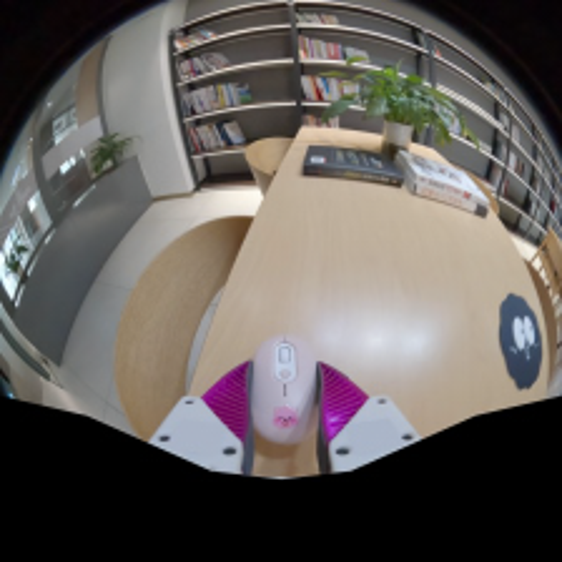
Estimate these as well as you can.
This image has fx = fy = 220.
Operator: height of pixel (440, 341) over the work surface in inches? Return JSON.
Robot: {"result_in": 0.0}
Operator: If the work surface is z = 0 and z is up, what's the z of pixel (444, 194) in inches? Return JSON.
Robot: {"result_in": 0.9}
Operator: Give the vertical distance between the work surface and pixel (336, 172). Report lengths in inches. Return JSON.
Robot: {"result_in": 0.7}
